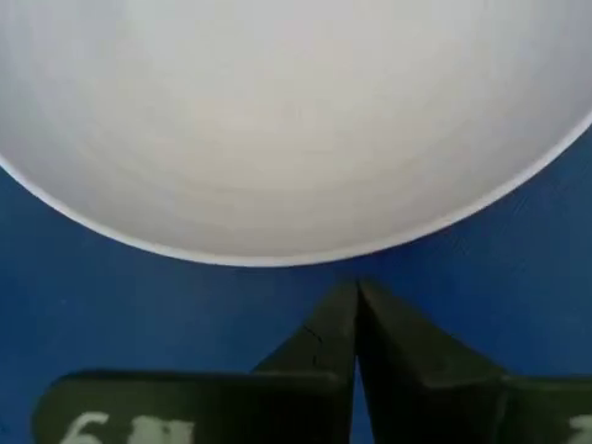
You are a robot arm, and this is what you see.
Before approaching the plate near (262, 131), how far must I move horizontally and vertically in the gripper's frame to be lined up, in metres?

left 0.031, up 0.038

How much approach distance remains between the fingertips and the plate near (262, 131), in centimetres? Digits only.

5.5

